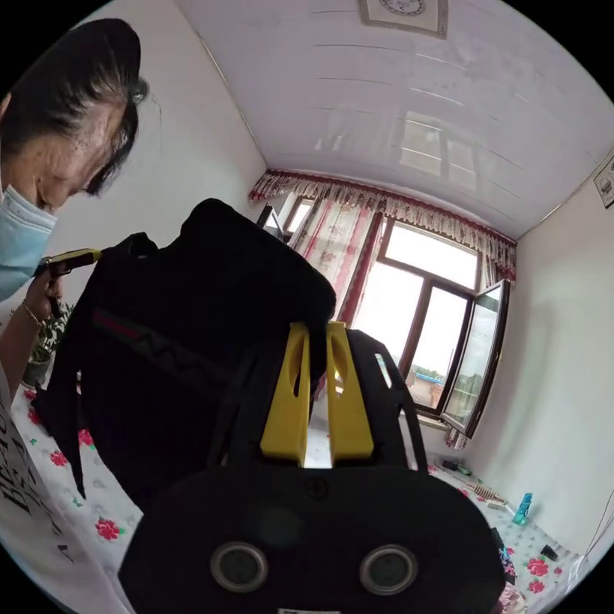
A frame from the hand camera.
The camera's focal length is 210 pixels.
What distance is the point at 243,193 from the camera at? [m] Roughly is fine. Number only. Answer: 2.0
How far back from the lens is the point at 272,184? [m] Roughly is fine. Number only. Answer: 2.2
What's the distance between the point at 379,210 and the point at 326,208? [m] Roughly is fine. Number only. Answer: 0.5
